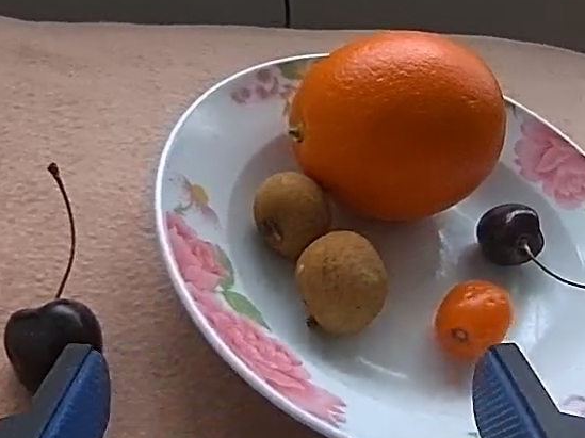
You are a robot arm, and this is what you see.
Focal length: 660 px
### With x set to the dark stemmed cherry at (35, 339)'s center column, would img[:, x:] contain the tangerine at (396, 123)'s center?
yes

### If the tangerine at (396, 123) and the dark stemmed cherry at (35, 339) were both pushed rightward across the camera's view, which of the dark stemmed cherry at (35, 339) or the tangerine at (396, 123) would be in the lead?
the tangerine

